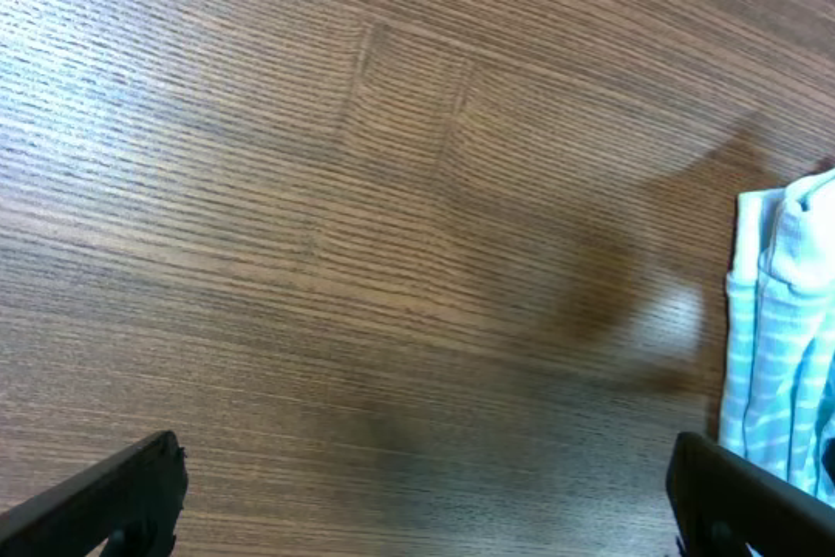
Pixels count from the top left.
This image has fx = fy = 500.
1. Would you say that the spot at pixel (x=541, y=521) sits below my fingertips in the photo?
yes
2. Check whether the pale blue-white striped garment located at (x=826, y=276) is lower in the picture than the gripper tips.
no
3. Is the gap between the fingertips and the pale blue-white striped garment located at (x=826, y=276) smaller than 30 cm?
yes
